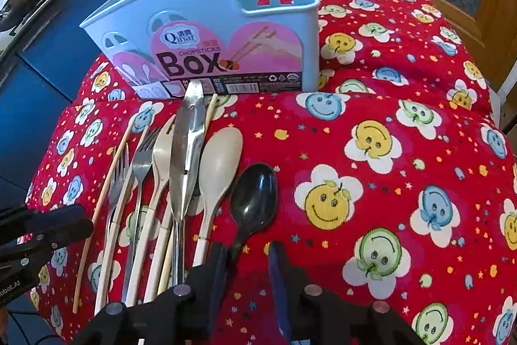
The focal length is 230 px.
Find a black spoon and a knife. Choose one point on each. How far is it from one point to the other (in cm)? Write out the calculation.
Black spoon: at (254, 199), depth ~ 12.6 cm
Knife: at (189, 120), depth ~ 15.8 cm
Offset in the image plane ~ 7.2 cm
Depth offset = 15.8 - 12.6 = 3.2 cm
Total distance = sqrt(offset in the image plane**2 + depth offset**2) = sqrt(7.2**2 + 3.2**2) = 7.9 cm
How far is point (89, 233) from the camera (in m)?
0.150
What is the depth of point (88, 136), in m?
0.218
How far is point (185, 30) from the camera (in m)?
0.122
